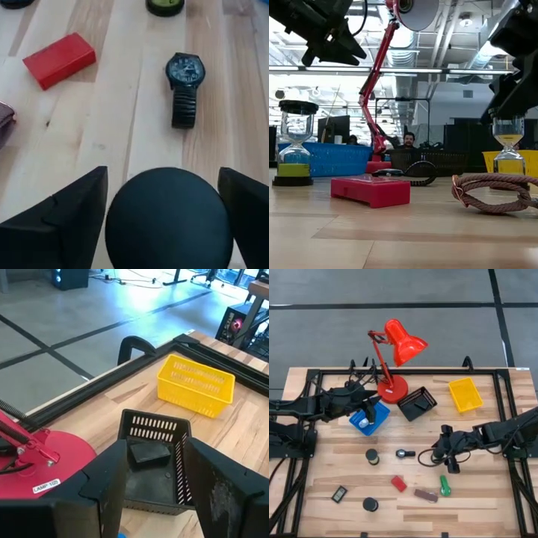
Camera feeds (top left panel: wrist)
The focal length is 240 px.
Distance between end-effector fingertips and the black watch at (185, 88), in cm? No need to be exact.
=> I'd put it at 12 cm.
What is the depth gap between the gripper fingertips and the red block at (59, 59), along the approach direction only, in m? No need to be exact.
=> It's 0.15 m.
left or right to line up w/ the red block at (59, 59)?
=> Confirmed: left.
